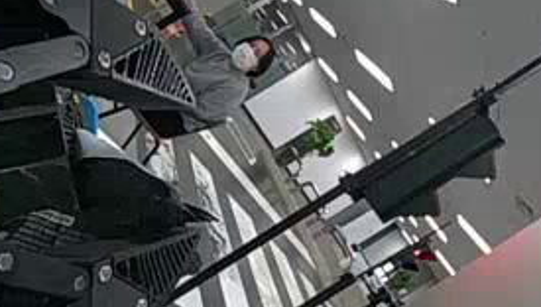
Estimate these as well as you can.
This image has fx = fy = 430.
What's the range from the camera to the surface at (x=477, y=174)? 6.6 feet or so.
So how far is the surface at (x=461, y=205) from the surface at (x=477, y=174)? Close to 16.0 feet.
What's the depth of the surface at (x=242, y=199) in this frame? About 18.4 feet.
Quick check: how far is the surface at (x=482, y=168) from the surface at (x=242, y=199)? Roughly 12.9 feet in a straight line.
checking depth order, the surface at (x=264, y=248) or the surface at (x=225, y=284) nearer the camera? Closer: the surface at (x=225, y=284)
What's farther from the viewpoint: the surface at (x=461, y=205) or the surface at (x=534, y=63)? The surface at (x=461, y=205) sits farther back.
